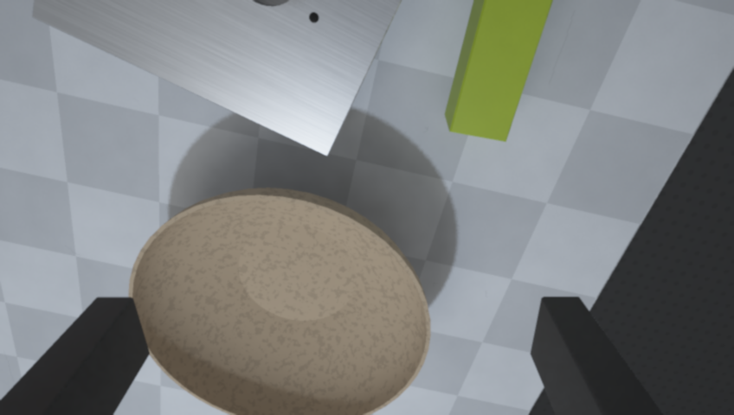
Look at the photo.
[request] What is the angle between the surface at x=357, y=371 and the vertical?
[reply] 40 deg
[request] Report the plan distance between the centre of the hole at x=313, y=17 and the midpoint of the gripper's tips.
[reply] 2.7 in
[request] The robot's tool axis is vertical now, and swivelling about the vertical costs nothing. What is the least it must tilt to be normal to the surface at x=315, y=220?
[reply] 32 deg
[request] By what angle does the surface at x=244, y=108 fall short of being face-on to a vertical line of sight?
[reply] 0 deg
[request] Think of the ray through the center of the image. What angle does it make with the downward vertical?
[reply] 28 deg
